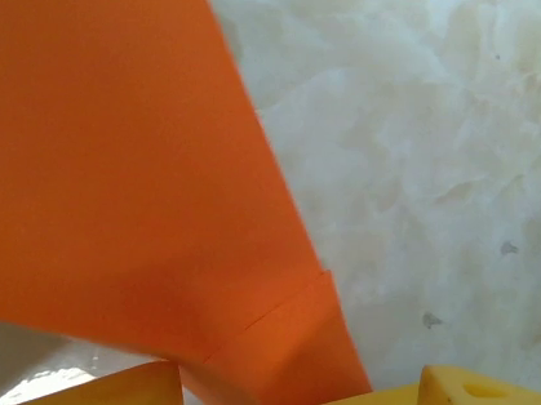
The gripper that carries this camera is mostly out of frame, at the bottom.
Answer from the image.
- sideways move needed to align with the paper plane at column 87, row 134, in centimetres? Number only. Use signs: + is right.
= -4.3
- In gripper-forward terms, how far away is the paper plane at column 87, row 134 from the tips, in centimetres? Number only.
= 2.6
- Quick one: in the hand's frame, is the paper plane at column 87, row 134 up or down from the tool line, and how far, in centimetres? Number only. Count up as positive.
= 4.0
